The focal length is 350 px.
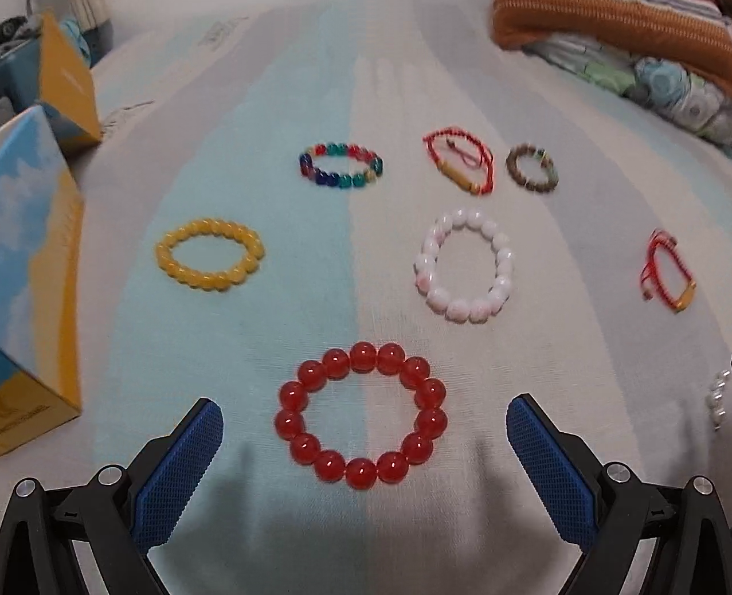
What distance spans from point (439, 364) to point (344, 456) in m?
0.062

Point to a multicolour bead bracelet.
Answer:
(341, 164)

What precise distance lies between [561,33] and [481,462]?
2.902 feet

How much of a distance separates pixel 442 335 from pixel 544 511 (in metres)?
0.102

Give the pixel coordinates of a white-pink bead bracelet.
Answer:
(464, 265)

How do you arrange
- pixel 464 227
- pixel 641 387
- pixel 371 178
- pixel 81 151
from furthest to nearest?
1. pixel 81 151
2. pixel 371 178
3. pixel 464 227
4. pixel 641 387

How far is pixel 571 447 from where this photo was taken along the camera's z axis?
0.075 m

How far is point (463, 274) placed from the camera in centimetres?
19.6

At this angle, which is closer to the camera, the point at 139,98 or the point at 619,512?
the point at 619,512

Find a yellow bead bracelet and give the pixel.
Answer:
[209, 253]

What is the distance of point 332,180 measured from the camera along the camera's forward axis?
242 millimetres

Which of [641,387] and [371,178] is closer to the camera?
[641,387]

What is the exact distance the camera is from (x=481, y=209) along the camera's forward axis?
0.762 ft

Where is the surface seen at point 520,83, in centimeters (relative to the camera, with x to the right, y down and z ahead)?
(25.5, -35.4, 46.5)

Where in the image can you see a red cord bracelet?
[459, 160]

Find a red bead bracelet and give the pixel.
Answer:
(361, 416)

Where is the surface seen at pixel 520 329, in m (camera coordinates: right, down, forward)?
(0.083, 0.017, 0.178)

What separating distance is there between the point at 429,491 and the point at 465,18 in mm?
1099

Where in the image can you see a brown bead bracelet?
(532, 166)

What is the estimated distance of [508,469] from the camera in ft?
0.442

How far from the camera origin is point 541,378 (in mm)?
161

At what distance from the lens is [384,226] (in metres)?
0.220

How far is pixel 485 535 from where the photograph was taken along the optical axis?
0.118 metres
